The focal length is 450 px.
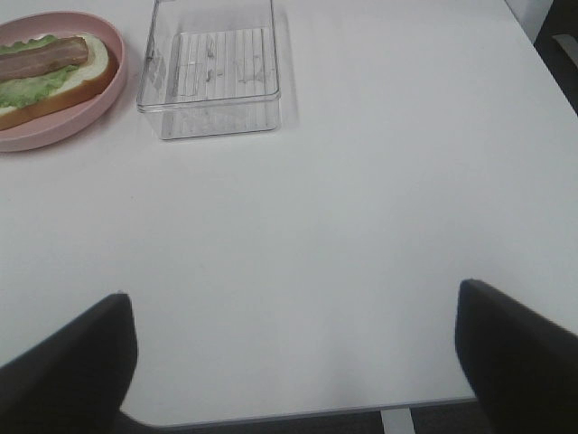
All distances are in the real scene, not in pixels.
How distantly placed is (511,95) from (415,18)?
0.152 m

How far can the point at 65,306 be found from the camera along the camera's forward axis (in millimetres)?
356

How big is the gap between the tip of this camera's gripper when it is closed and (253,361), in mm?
220

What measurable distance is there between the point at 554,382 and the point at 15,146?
474 millimetres

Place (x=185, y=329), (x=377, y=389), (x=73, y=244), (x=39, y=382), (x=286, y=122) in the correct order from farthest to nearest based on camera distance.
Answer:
(x=286, y=122) → (x=73, y=244) → (x=185, y=329) → (x=377, y=389) → (x=39, y=382)

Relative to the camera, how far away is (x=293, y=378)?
31.5 cm

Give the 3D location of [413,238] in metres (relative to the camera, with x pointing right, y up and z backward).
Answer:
(0.101, -0.030, -0.370)

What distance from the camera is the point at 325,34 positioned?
1.726 feet

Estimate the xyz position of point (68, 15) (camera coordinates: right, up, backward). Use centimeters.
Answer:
(-25.9, 21.8, -53.5)

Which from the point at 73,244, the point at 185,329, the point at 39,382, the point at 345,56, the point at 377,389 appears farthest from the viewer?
the point at 345,56

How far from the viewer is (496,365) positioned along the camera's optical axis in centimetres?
10.1

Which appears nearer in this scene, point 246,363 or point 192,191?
point 246,363

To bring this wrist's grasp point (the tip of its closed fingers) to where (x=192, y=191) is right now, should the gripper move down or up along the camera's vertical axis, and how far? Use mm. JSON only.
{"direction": "up", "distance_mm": 41}

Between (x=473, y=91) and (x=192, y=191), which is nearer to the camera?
(x=192, y=191)

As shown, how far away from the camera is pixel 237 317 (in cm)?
34.1

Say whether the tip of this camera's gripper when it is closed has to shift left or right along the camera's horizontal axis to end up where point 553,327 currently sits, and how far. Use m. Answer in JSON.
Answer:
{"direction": "right", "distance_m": 0.053}

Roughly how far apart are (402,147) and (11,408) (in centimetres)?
39.3

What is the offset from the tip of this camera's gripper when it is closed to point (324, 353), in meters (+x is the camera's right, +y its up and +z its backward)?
(0.025, -0.077, -0.202)

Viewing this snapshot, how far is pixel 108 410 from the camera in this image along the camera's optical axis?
0.103m

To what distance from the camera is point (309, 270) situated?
0.359 m

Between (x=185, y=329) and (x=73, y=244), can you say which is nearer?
(x=185, y=329)

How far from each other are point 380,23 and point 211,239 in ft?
1.080

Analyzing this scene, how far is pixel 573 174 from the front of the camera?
0.395 m

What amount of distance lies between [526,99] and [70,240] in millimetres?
444

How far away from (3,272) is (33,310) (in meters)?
0.050

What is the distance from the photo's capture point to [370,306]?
0.339 meters

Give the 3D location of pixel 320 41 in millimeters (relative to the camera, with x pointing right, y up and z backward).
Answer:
(35, 184, -520)
